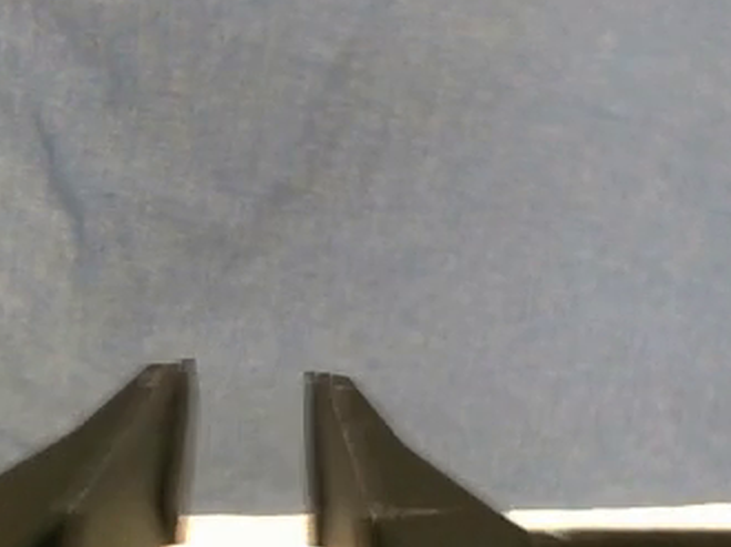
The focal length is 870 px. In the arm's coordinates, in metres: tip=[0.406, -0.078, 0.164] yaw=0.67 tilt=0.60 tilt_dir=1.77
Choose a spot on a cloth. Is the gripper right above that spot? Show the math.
Cloth: pixel (532, 94)
Where the gripper would land: (127, 190)
Offset right in the picture ≈ 0.143 m
Offset up in the picture ≈ 0.027 m
Picture right, in the arm's axes = (cos(yaw), sin(yaw)) = (cos(0.67), sin(0.67)) = (0.784, 0.621)
Picture up, in the arm's axes = (-sin(yaw), cos(yaw)) = (-0.621, 0.784)
Move = offset right × picture right + offset up × picture up = 0.143 × (0.784, 0.621) + 0.027 × (-0.621, 0.784) = (0.095, 0.110) m
Target = tip + move = (0.406, -0.078) + (0.095, 0.110) = (0.501, 0.032) m
Length of the move = √(0.095² + 0.110²) = 0.145 m
Lined up (within 0.02 m)? 0.145 ≥ 0.02, so no
